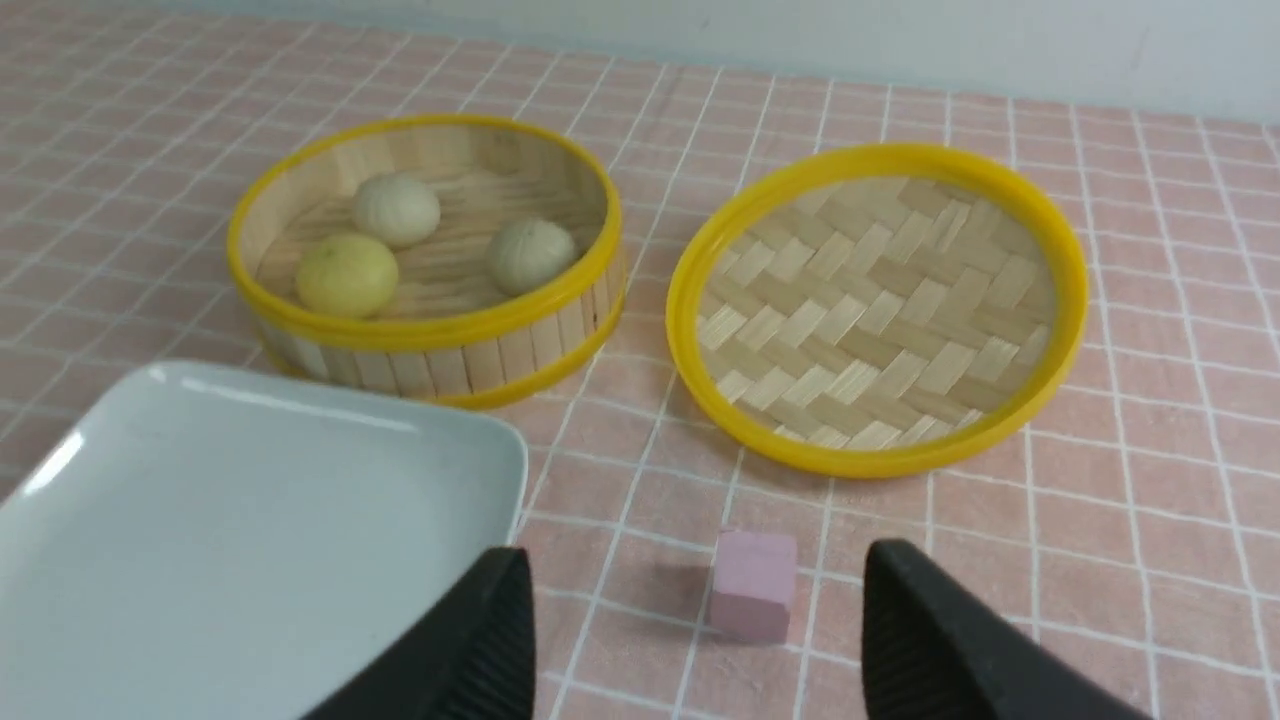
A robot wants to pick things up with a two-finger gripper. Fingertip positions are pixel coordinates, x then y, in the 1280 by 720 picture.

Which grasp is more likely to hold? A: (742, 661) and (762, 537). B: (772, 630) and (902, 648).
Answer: A

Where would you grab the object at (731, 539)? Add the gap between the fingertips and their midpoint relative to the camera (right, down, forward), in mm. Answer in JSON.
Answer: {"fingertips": [[690, 588], [814, 604]], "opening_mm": 55, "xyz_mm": [41, 98, 404]}

